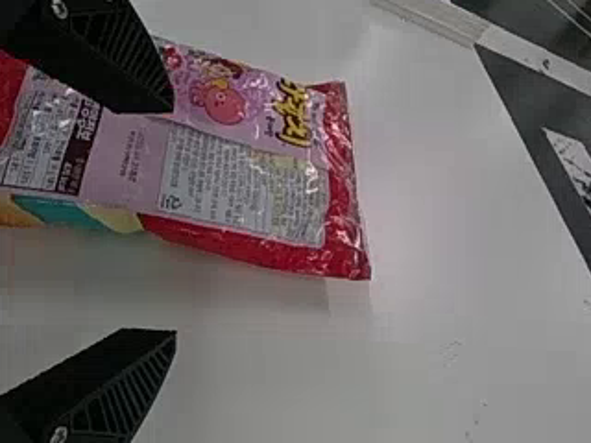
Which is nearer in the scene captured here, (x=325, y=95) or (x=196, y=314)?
(x=196, y=314)

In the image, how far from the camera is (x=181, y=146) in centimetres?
23.1

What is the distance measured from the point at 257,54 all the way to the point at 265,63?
0.58 inches

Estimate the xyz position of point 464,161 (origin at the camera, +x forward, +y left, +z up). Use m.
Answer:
(0.433, -0.188, 0.067)

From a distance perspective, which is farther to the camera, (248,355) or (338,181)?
(338,181)

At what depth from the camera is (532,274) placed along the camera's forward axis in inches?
14.31

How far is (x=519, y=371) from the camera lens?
0.291 m

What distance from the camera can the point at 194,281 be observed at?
239 mm

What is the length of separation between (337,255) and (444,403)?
120mm

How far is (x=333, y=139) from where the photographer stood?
28.9cm

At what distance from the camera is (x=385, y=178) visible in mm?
363

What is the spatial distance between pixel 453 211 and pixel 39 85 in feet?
1.078

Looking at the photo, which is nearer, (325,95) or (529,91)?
(325,95)

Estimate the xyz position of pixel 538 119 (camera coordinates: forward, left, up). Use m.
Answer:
(2.570, -1.634, 0.691)

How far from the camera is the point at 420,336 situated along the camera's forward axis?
0.905 ft

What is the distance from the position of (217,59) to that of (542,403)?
1.110 feet

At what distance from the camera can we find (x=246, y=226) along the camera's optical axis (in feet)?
0.746

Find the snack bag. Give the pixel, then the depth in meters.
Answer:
(241, 185), 0.235 meters
